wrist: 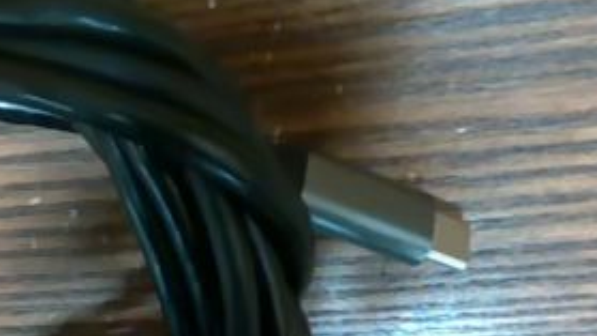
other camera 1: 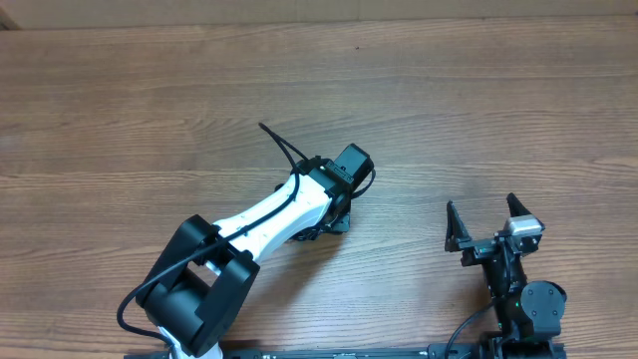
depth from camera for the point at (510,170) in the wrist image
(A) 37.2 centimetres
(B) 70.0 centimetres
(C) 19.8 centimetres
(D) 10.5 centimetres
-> D
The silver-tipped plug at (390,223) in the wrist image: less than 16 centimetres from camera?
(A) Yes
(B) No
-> A
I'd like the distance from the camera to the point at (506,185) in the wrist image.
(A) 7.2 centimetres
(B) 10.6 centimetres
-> B
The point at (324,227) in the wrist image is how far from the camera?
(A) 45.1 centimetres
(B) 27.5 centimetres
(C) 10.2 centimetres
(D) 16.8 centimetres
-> C
